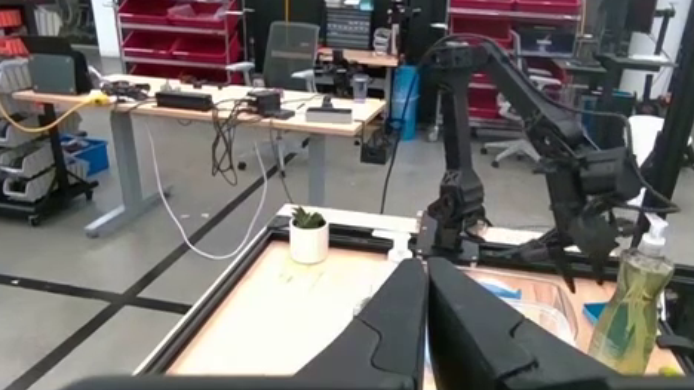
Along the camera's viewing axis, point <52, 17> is 2.7 meters out.
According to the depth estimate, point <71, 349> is 1.9 meters from the camera.
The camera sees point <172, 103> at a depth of 2.4 meters.
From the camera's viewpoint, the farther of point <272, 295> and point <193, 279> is point <193, 279>.
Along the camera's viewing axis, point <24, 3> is 2.6 meters out.
